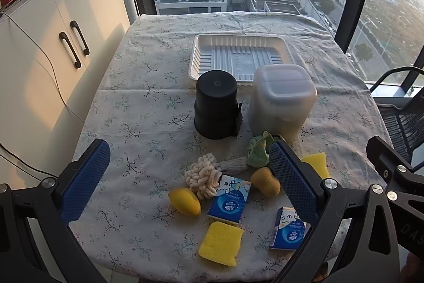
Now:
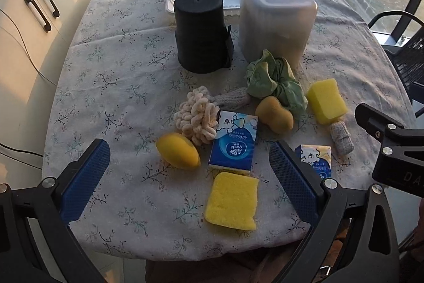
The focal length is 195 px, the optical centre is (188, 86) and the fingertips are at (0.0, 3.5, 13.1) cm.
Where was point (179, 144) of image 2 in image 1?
[186, 197]
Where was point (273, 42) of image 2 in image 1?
[275, 123]
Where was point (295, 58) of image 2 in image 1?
[293, 134]
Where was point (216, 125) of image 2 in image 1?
[217, 186]
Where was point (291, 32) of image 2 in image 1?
[291, 117]
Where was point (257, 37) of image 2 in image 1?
[262, 117]
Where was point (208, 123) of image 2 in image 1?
[211, 184]
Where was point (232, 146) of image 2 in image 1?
[227, 203]
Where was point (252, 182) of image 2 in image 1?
[239, 231]
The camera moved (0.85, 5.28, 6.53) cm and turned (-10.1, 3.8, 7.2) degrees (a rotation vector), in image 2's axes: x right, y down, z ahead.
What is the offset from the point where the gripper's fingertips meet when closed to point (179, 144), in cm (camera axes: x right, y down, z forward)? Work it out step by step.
Match in image 1: (186, 197)
Lens distortion: too large to triangulate
Depth ≈ 22.3 cm
Right of the camera ≈ -1.1 cm
Down from the camera ≈ 6.9 cm
Offset = (right, down, depth) − fingertips = (-1.1, 6.9, 22.3) − (0.0, 3.5, 13.1) = (-1.1, 3.4, 9.2) cm
If I closed now, would that point be between the fingertips? no
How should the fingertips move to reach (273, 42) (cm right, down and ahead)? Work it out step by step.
Match in image 1: (275, 123)
Lens distortion: too large to triangulate
Depth ≈ 25.4 cm
Right of the camera ≈ 12.1 cm
Down from the camera ≈ -6.2 cm
Offset = (right, down, depth) − fingertips = (12.1, -6.2, 25.4) − (0.0, 3.5, 13.1) = (12.1, -9.7, 12.3) cm
If I closed now, would that point be between the fingertips? no
